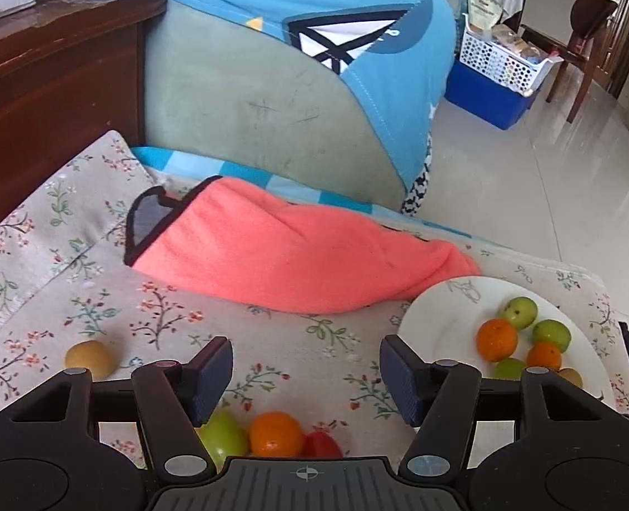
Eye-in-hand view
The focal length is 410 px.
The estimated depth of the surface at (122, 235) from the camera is 0.331 metres.
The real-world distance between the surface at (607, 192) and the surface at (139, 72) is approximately 1.777 metres.
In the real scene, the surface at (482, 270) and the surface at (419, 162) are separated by 0.126 metres, point to point.
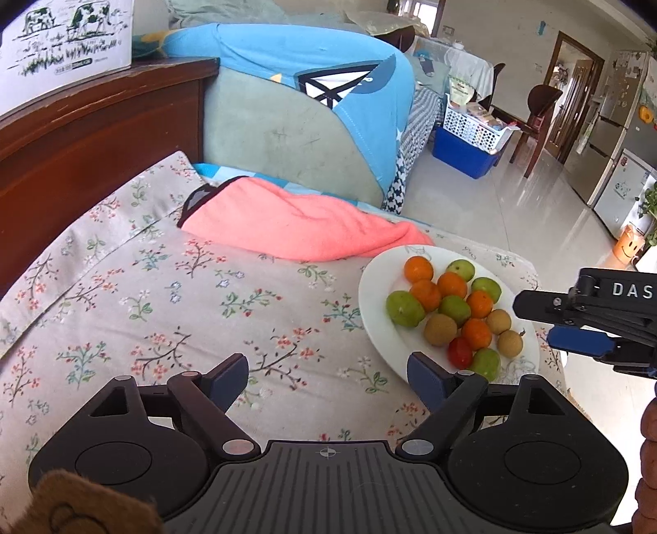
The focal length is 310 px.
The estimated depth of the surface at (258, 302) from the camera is 0.264 metres.
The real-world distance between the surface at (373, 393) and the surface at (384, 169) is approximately 0.311 metres.
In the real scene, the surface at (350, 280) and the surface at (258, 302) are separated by 0.094 metres, point to point.
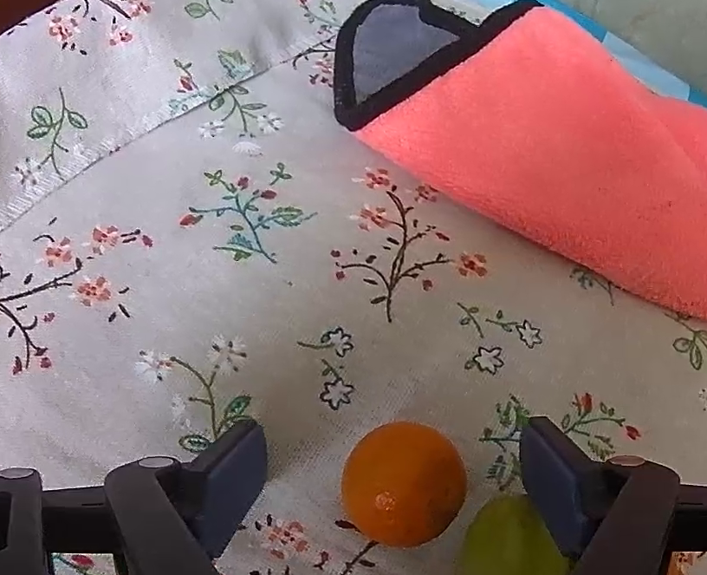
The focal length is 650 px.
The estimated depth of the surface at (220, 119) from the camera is 0.234 metres.
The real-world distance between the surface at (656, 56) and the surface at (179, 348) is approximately 0.308 metres.
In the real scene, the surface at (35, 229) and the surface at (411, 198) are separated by 0.129 metres, point to point.
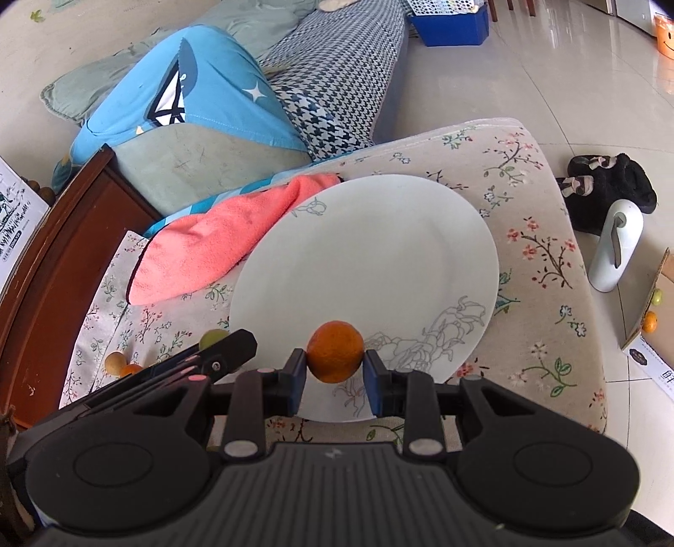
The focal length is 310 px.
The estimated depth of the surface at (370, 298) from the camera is 0.214 metres.
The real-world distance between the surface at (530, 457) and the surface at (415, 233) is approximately 0.195 metres.
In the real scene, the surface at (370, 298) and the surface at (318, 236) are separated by 0.082 metres, point to point.
